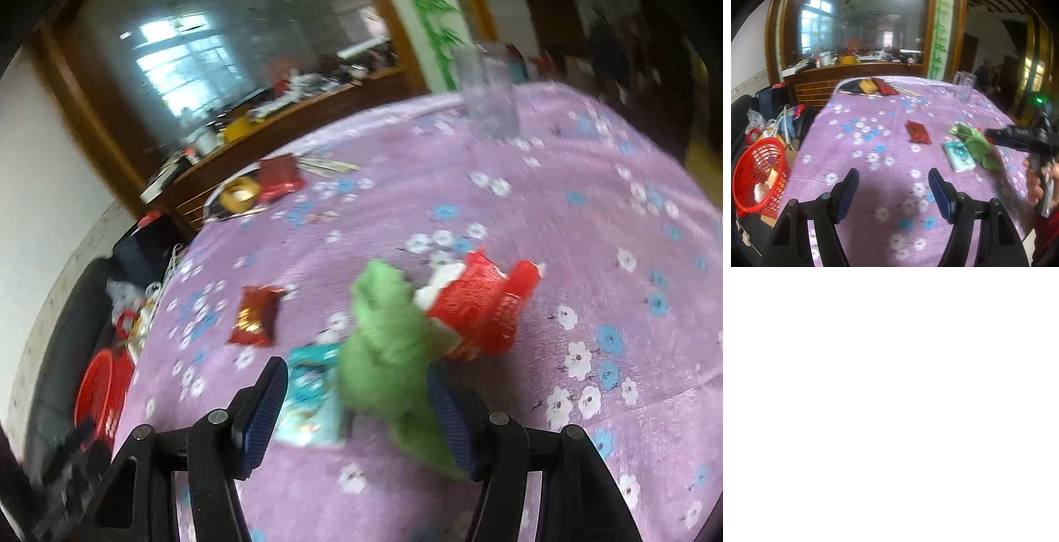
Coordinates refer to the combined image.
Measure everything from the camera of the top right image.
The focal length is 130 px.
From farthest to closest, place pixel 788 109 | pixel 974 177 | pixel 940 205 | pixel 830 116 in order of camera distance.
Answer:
pixel 788 109
pixel 830 116
pixel 974 177
pixel 940 205

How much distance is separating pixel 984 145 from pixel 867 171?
26.0 cm

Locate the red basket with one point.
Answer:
(758,174)

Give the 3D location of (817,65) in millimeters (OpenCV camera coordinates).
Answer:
(-592, -549, 724)

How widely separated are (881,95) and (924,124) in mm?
237

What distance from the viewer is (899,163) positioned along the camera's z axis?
0.809ft

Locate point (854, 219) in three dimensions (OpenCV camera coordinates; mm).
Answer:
(-61, 126, 155)

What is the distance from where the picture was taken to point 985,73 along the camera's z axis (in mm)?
2153

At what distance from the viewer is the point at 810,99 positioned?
0.88m

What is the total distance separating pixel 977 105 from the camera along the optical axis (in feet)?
1.82

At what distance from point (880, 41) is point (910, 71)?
362mm

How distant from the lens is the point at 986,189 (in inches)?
7.77

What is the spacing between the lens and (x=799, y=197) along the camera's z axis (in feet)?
0.52

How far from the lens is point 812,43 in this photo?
2.334 feet

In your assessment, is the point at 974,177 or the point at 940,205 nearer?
the point at 940,205

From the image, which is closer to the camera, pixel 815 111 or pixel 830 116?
pixel 830 116

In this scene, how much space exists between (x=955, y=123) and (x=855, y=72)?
2.405ft

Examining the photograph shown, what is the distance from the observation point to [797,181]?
0.18m
